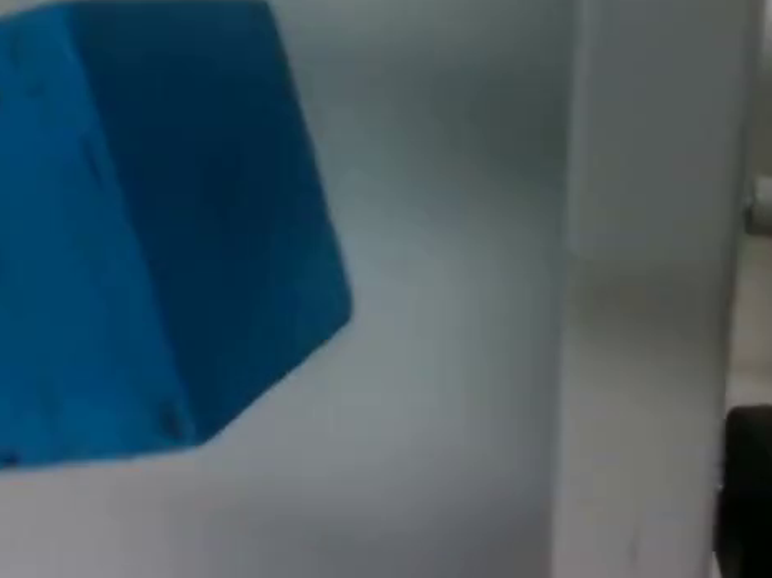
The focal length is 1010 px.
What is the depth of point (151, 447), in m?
0.107
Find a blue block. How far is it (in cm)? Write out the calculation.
Pixel: (95, 259)
Opposite edges: (65, 4), (111, 456)
Span in pixels = √((111 − 65)² + (456 − 4)²) = 454 px
True span ≈ 4.8 cm
Depth = focal length × true span ÷ span in pixels = 1010 × 4.8 ÷ 454 = 10.7 cm
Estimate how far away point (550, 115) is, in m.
0.144
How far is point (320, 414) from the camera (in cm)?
17.1
